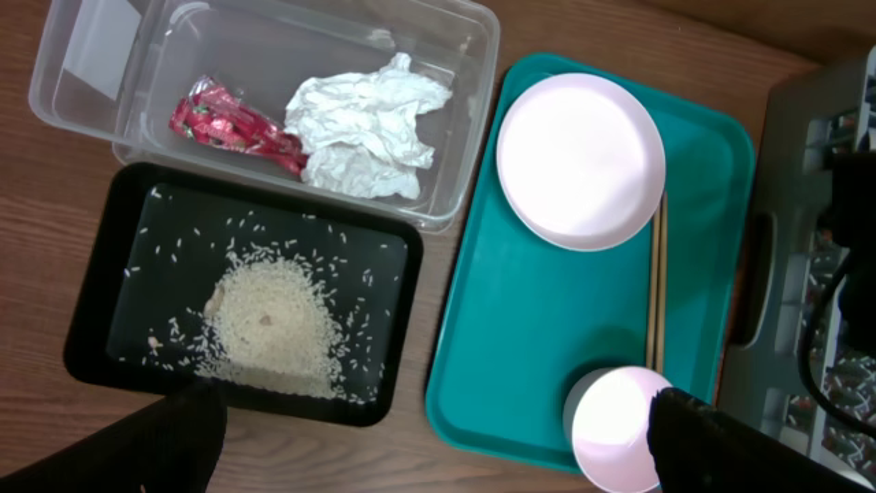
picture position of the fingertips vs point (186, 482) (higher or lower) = higher
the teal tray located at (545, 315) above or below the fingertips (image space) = above
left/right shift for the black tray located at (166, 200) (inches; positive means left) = 9.9
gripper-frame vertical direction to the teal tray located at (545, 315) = down
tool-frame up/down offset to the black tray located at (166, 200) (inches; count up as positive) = -2.7
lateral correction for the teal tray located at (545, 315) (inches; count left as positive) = -4.4
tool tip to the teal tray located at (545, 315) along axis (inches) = 12.4
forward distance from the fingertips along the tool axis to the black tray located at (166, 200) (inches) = 12.4
